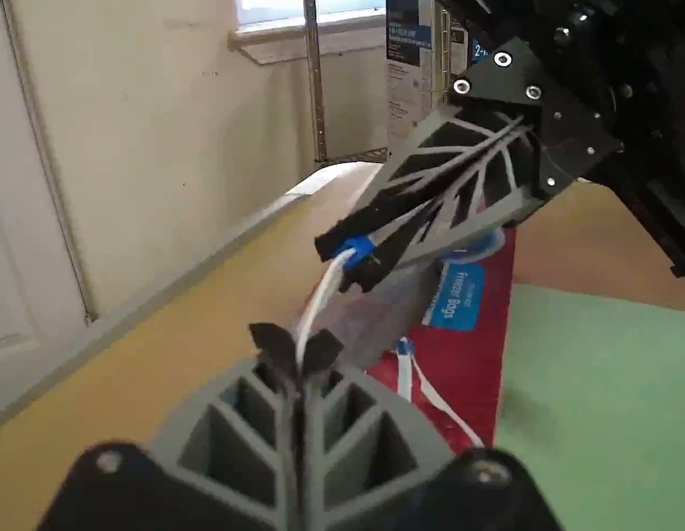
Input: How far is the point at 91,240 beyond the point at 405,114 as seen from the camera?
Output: 5.9 inches.
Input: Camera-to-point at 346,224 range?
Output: 6.8 inches.
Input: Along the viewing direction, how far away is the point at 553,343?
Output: 11.5 inches.
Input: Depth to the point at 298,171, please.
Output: 46.8 inches.
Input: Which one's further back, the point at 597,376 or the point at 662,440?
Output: The point at 597,376.
